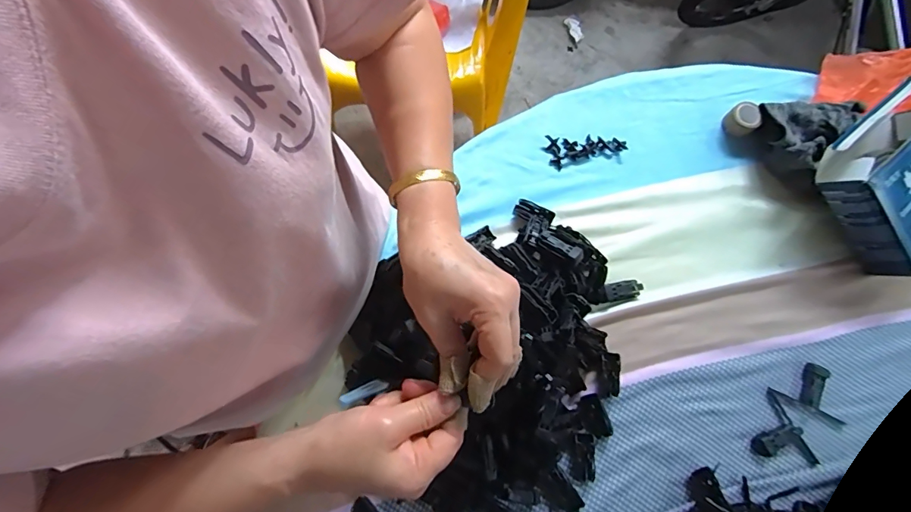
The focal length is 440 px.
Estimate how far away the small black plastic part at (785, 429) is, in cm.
46.7
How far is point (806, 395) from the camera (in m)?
0.473
